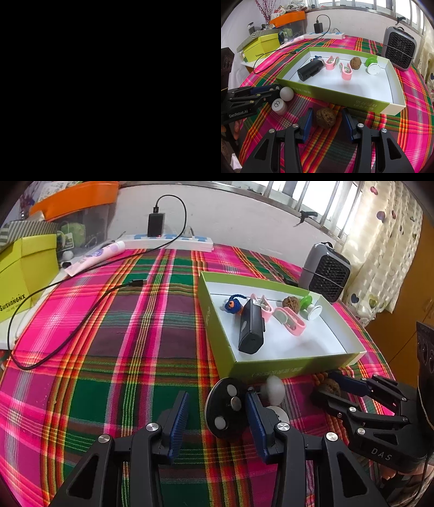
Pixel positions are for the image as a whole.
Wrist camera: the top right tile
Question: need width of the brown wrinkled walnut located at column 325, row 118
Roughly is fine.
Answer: 3 centimeters

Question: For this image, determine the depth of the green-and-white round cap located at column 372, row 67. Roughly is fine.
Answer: 16 centimeters

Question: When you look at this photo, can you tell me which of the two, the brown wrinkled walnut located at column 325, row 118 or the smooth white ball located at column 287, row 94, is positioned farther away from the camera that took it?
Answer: the smooth white ball

